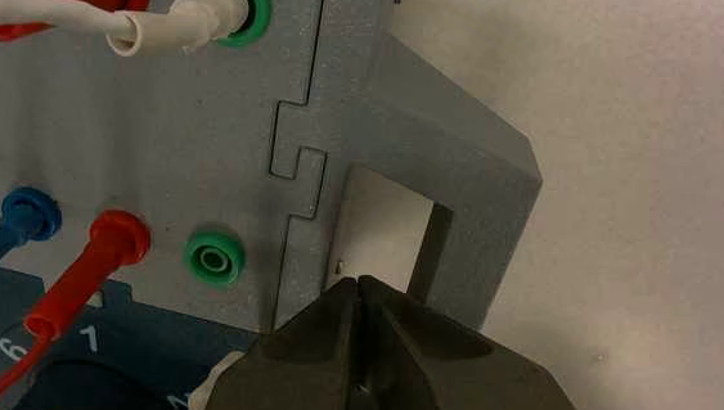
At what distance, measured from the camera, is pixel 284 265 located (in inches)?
4.97

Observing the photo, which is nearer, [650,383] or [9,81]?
[9,81]

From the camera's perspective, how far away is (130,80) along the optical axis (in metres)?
0.108

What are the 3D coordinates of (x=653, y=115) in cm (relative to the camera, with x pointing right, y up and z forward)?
(10.1, 3.1, 19.5)

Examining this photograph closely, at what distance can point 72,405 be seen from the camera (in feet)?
0.469

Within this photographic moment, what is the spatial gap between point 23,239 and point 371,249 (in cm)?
14.0

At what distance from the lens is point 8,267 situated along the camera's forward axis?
0.137 m

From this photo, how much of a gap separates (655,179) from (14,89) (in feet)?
0.669

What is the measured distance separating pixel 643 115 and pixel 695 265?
6.7cm

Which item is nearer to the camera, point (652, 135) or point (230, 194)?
point (230, 194)

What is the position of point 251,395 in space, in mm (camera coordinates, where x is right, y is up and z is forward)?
(-15, -26, 74)

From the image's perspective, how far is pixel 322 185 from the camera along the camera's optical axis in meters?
0.116

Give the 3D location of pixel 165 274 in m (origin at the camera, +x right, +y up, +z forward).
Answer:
(-0.048, -0.017, 0.132)

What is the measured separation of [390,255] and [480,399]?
0.519 ft

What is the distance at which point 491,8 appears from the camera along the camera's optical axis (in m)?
0.188

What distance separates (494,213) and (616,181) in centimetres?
11.3

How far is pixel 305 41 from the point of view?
3.98 inches

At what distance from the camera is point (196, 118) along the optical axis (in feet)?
0.362

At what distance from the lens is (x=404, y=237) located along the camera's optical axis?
229 millimetres

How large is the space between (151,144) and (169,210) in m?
0.016

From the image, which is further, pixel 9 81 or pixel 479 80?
pixel 479 80
